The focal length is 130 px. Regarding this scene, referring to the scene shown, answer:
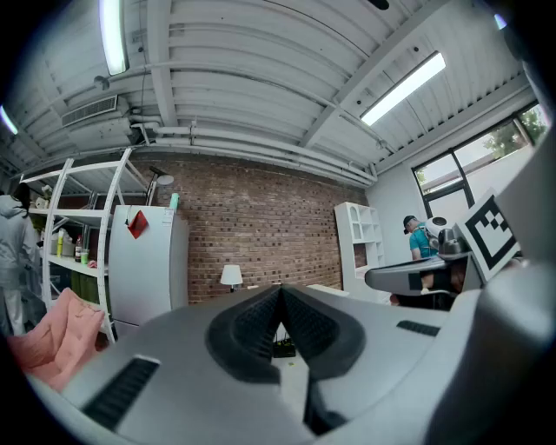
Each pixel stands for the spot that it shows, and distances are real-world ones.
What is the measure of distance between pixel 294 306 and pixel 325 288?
5.194 feet

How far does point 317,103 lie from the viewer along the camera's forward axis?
1.227m

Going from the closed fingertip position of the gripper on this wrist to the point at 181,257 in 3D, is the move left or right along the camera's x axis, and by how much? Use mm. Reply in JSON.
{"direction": "left", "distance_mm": 811}

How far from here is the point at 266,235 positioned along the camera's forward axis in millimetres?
1571

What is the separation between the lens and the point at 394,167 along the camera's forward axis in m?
2.032

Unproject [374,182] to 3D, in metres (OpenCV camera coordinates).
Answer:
(2.149, -0.865, 2.485)

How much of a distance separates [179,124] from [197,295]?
209.4cm

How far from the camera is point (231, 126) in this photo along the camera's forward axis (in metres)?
1.461

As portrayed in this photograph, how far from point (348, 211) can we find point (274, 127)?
161.8cm

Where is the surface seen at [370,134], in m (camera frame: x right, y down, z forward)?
(1.485, -1.415, 1.629)

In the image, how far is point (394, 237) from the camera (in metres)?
2.028

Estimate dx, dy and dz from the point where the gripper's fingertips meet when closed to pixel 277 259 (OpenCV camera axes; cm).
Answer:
(-2.2, 40.8, 144.3)

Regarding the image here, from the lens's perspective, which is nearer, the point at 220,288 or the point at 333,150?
the point at 220,288

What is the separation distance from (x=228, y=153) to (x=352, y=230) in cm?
196.7

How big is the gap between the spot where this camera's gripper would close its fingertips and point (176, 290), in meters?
1.095

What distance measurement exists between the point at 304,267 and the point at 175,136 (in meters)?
2.314

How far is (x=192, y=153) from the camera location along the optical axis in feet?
4.654

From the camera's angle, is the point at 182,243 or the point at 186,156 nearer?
the point at 182,243

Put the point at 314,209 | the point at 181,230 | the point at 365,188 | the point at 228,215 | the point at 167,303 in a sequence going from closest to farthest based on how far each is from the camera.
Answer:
the point at 167,303 → the point at 181,230 → the point at 228,215 → the point at 314,209 → the point at 365,188

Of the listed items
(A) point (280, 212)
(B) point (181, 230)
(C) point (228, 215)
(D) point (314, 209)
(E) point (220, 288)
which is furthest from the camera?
(D) point (314, 209)

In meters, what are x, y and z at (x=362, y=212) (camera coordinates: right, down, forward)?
(1.479, -0.159, 2.075)

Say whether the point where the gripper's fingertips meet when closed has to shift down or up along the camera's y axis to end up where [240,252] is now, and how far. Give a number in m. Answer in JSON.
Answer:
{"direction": "down", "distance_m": 0.292}

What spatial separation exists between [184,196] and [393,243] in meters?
3.449

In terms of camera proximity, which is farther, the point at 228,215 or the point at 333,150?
the point at 333,150

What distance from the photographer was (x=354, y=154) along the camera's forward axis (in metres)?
2.126

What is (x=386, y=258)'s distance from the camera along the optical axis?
2.139m

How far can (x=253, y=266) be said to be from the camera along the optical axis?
1422mm
